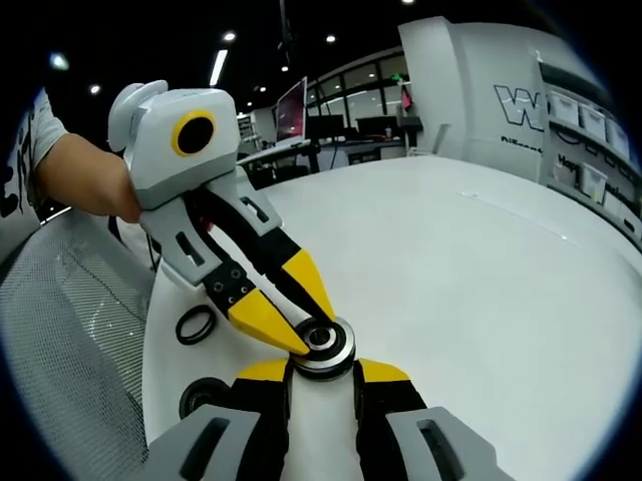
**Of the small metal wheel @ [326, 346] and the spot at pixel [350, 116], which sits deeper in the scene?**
The spot at pixel [350, 116].

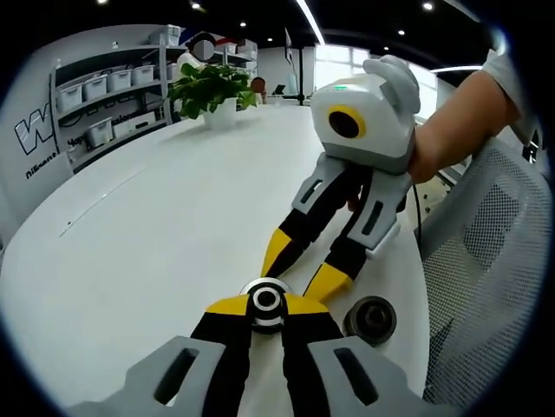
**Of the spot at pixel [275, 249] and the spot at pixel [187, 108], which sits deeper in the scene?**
The spot at pixel [187, 108].

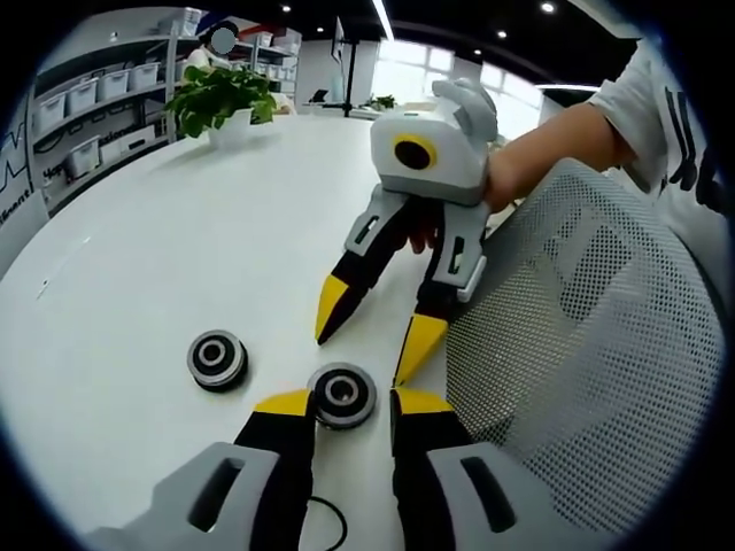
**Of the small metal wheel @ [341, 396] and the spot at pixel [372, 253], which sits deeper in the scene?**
The spot at pixel [372, 253].

